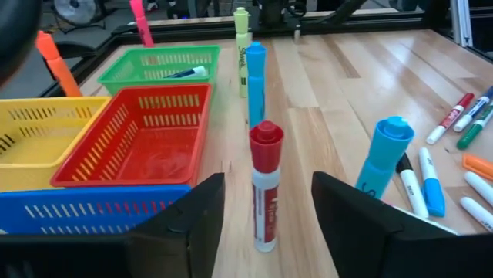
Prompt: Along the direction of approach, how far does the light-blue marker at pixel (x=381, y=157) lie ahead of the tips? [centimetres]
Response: 3 cm

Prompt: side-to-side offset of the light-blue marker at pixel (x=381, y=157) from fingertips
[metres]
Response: right by 0.06 m

